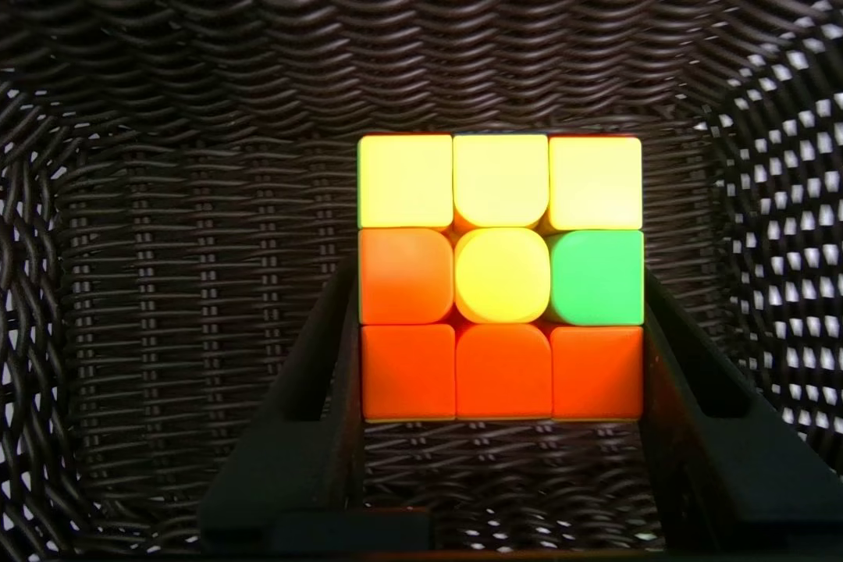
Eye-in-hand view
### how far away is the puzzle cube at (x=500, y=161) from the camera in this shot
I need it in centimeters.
10.8

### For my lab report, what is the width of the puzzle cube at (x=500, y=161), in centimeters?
2.0

